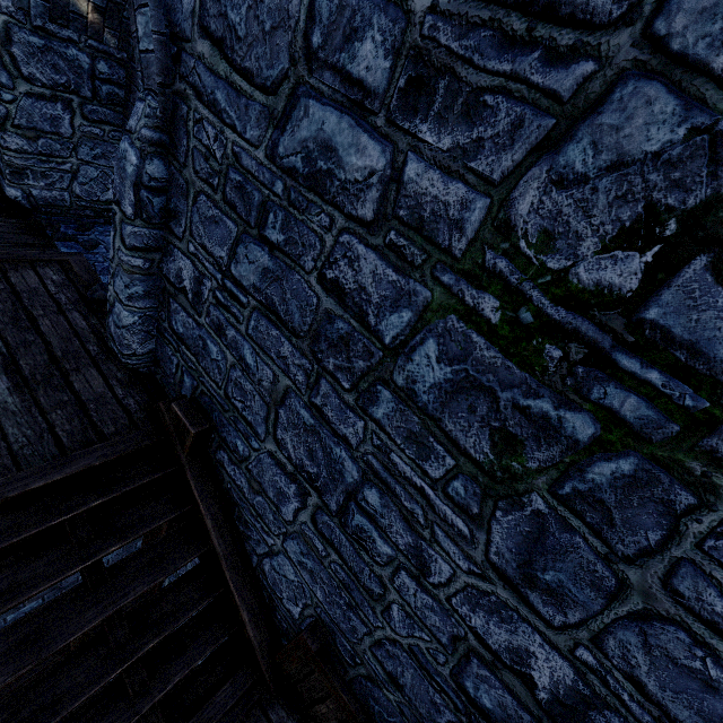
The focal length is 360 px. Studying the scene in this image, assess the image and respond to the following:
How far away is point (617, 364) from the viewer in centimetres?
134

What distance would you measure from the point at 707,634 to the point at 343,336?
1989mm

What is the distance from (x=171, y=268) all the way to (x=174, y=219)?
1.39 feet

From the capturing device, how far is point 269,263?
2.37m

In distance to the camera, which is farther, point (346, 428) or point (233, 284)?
point (233, 284)

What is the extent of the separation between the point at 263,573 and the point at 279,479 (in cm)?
121

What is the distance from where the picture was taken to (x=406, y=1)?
150 cm

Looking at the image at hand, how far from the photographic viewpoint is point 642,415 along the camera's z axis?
1.33m

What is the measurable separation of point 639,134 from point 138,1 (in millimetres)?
3180

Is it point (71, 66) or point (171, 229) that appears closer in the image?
point (171, 229)

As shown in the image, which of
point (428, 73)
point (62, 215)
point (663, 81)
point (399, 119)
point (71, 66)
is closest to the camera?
point (663, 81)

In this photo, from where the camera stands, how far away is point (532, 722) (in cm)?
194

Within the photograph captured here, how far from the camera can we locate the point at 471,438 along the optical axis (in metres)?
1.78

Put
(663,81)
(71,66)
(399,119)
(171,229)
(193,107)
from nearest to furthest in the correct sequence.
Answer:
(663,81), (399,119), (193,107), (171,229), (71,66)

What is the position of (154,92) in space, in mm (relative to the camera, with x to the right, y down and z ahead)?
(-1484, -1929, 2588)

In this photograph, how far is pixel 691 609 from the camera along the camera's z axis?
4.52ft

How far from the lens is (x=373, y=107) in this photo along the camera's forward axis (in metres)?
1.69

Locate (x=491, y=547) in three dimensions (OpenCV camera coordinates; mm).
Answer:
(666, 949, 1846)

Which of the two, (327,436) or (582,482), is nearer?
(582,482)

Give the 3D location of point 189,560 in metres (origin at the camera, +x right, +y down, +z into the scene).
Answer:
(-1.55, 1.79, 3.25)

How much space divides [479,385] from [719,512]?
915 mm

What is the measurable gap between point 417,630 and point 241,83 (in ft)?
11.7

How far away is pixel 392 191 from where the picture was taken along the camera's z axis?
1729 millimetres
